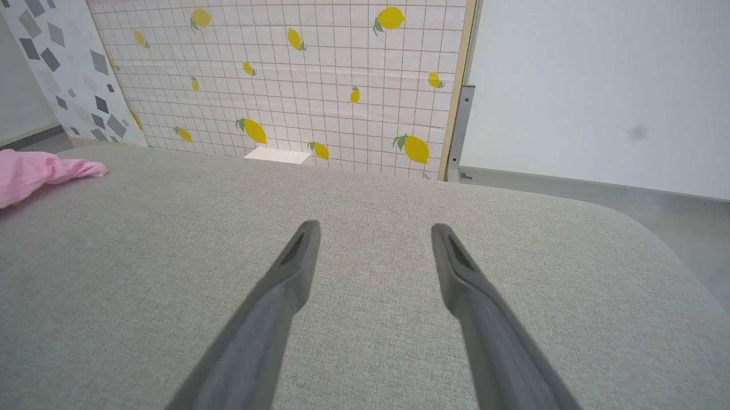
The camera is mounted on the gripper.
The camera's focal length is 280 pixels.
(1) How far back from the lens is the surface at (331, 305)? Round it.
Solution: 23 cm.
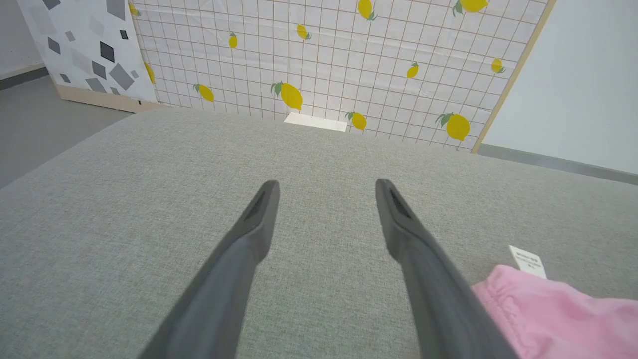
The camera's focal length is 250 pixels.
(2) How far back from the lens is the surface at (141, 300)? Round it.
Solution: 16 cm.
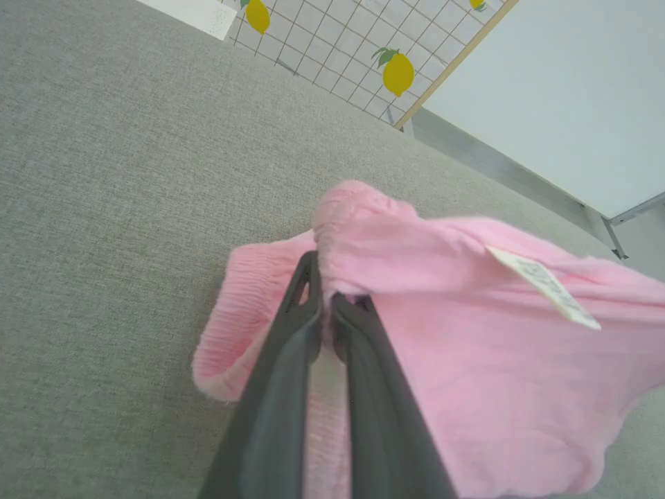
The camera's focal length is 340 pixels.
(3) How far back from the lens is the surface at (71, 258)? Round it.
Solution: 14 cm.
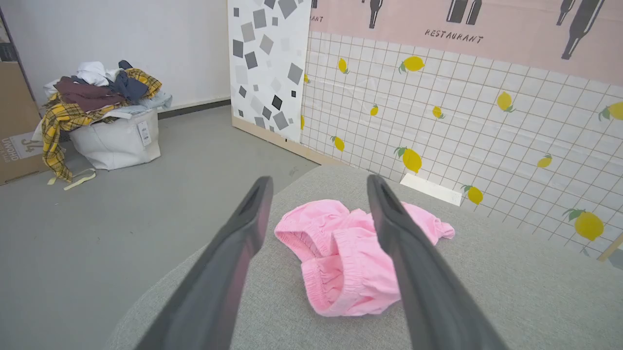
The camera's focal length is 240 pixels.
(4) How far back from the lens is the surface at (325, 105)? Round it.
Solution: 102 cm.
